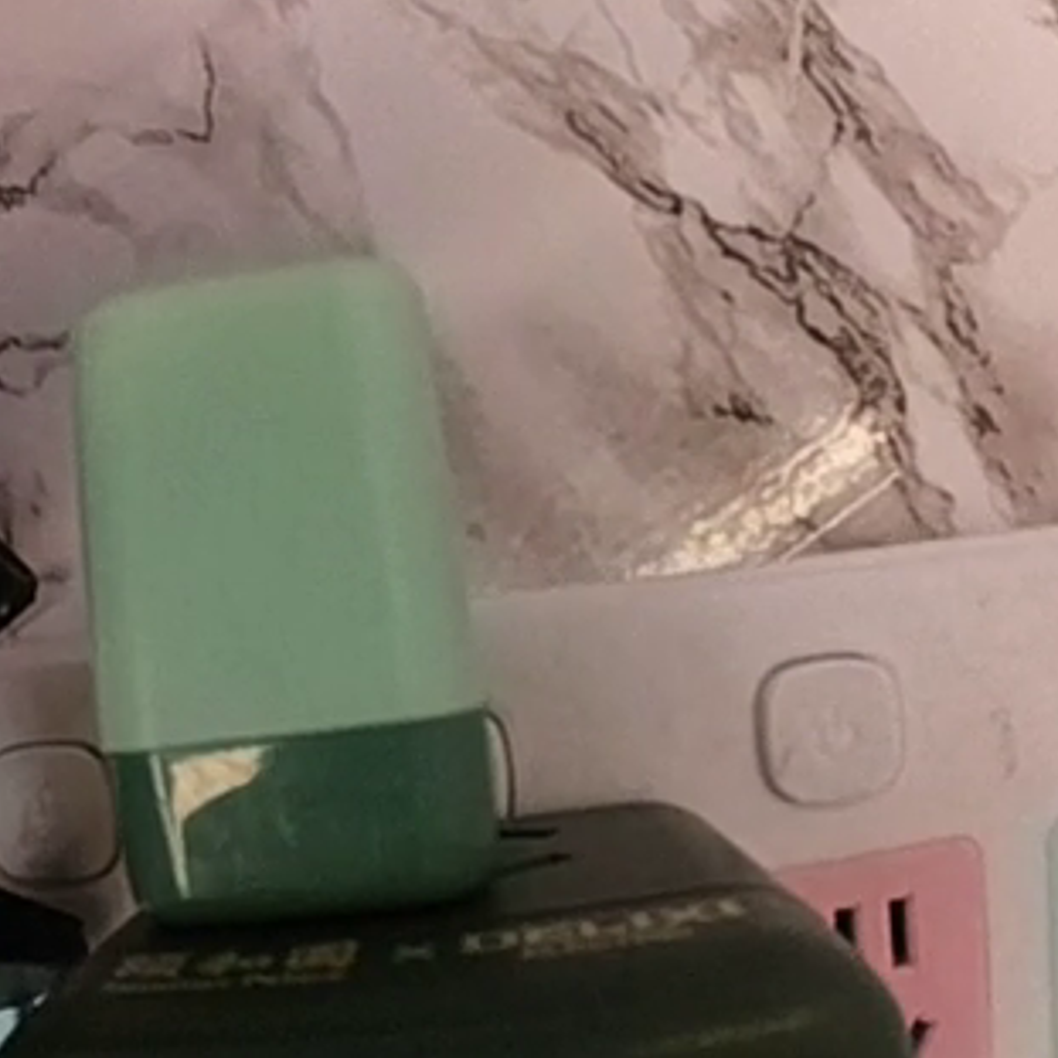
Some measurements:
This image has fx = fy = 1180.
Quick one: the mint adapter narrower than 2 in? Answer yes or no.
Yes.
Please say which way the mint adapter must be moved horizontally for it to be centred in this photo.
right
